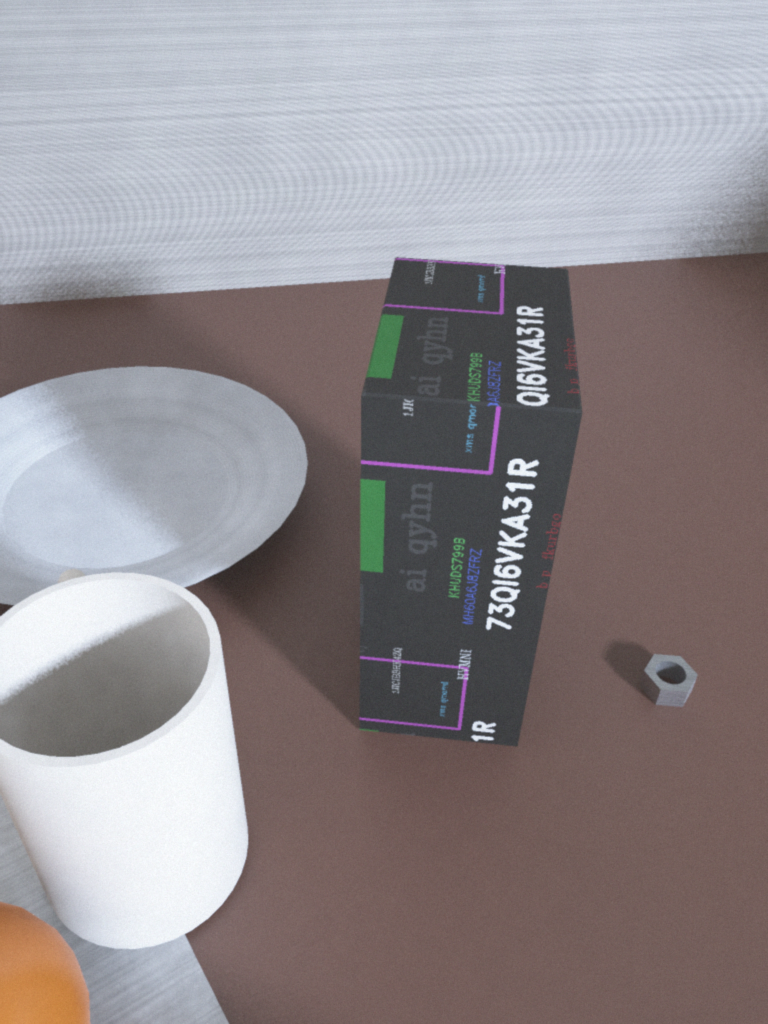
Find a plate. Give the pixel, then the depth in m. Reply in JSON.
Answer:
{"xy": [140, 476], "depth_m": 0.481}

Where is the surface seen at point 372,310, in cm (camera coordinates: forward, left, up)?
(63.9, 0.8, 14.3)

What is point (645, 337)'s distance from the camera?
61.7cm

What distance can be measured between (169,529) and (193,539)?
1.5 cm

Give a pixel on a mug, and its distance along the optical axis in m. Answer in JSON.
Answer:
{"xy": [138, 803], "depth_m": 0.245}

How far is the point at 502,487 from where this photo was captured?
0.906 ft

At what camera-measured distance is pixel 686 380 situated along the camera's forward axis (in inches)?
22.65

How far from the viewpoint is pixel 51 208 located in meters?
0.60

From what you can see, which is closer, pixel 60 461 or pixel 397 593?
pixel 397 593

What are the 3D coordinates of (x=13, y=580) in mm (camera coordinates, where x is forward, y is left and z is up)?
(405, 167, -31)

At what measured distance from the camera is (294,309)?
2.093ft

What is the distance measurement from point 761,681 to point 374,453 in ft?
0.72

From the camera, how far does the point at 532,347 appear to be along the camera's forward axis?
0.28 meters

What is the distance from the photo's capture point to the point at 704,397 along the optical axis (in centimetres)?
56.0

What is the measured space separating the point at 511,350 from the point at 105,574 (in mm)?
145

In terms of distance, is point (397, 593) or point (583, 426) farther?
point (583, 426)

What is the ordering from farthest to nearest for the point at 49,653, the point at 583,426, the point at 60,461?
the point at 583,426
the point at 60,461
the point at 49,653

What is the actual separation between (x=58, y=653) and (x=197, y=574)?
11.7 centimetres

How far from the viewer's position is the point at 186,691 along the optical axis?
0.31 metres
